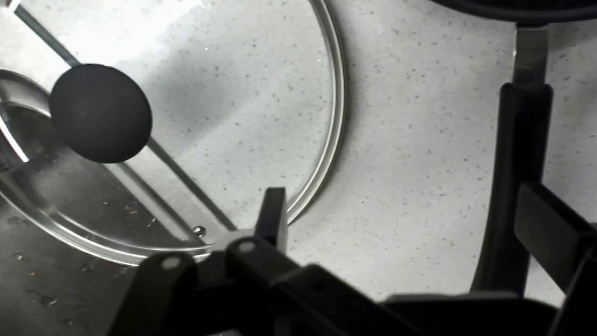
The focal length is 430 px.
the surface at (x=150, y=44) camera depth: 30 centimeters
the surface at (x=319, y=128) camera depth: 31 centimeters
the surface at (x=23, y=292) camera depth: 55 centimeters
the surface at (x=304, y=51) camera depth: 29 centimeters
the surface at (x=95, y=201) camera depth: 36 centimeters
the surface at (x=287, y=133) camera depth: 31 centimeters
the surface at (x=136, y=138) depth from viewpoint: 25 centimeters
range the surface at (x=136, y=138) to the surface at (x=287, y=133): 11 centimeters
